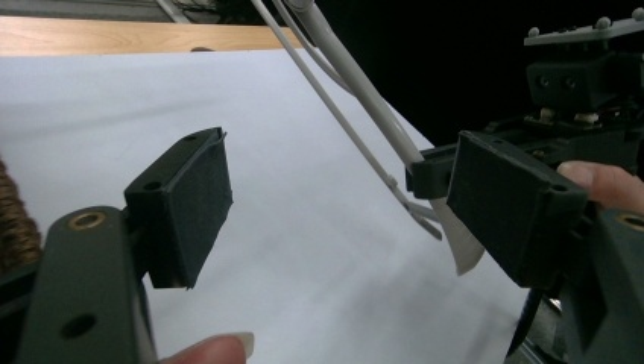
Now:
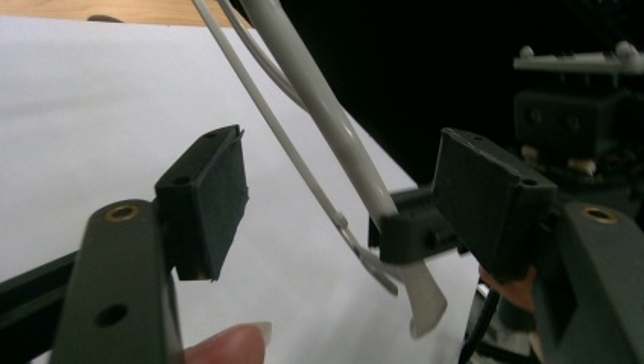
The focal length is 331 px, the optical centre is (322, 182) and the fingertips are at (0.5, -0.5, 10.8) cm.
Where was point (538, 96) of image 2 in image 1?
[545, 66]
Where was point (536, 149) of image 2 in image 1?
[552, 110]
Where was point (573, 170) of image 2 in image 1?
[577, 122]
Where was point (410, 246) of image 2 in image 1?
[435, 184]
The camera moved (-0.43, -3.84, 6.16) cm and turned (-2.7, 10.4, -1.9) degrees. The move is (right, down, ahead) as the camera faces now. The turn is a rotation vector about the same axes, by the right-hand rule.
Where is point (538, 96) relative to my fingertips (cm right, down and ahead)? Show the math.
Match in image 1: (545, 66)
Lens distortion: small
Corrected for the turn = (545, 66) rotated by (2.7, -10.4, 1.9) degrees = (473, 66)
Parallax in x = 473 − 538 = -65 px
Pixels from centre = 473 − 322 = 151 px
Depth = (focal length × move right − pixels from centre × move ahead) / parallax = (331 × (-0.43) − 151 × 6.16) / (-65) = (-142.33 − 930.16) / (-65) = -1072.49 / (-65) = 16.5 cm
Right of the camera = (x − centre x) × depth / focal length = (538 − 322) × 16.5 / 331 = 10.8 cm
Down from the camera = (y − centre y) × depth / focal length = (96 − 182) × 16.5 / 331 = -4.3 cm
From the fingertips = (right, down, depth) − fingertips = (10.8, -4.3, 16.5) − (0.5, -0.5, 10.8) = (10.3, -3.8, 5.7) cm
Between the fingers? no
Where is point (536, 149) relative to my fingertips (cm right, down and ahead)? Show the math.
Match in image 1: (552, 110)
Lens distortion: small
Corrected for the turn = (552, 110) rotated by (2.7, -10.4, 1.9) degrees = (476, 108)
Parallax in x = 476 − 536 = -60 px
Pixels from centre = 476 − 322 = 154 px
Depth = (focal length × move right − pixels from centre × move ahead) / parallax = (331 × (-0.43) − 154 × 6.16) / (-60) = (-142.33 − 948.64) / (-60) = -1090.97 / (-60) = 18.2 cm
Right of the camera = (x − centre x) × depth / focal length = (536 − 322) × 18.2 / 331 = 11.8 cm
Down from the camera = (y − centre y) × depth / focal length = (149 − 182) × 18.2 / 331 = -1.8 cm
From the fingertips = (right, down, depth) − fingertips = (11.8, -1.8, 18.2) − (0.5, -0.5, 10.8) = (11.3, -1.3, 7.4) cm
Between the fingers? no
